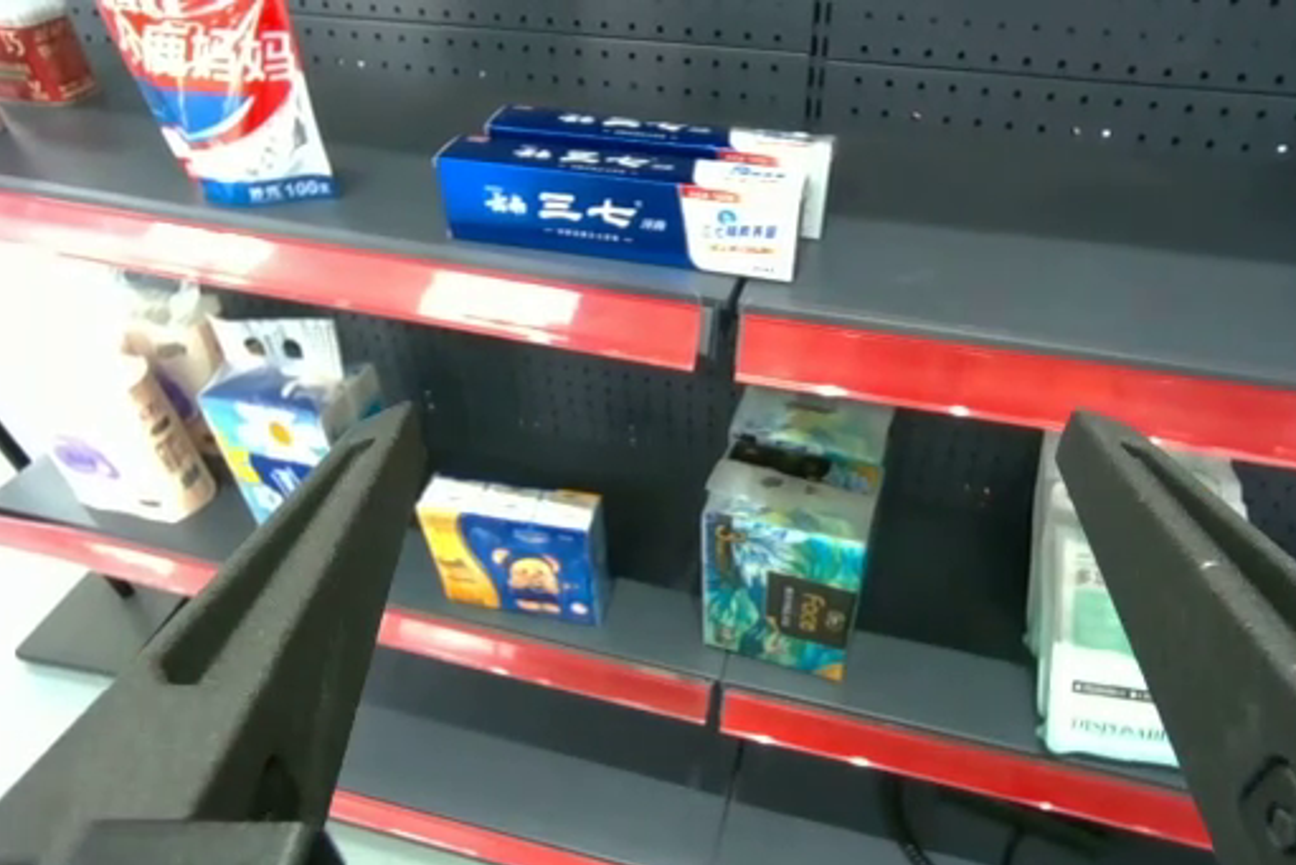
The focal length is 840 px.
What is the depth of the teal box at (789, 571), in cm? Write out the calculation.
Physical size ≈ 13.1 cm
Opposite edges: (703, 551), (861, 588)
Size in the image = √((861 - 703)² + (588 - 551)²) = 162 px
Depth = focal length · physical size / size in the image = 840 · 13.1 / 162 = 67.9 cm
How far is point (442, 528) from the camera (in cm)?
74.0
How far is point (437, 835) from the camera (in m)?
1.031
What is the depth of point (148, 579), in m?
0.887
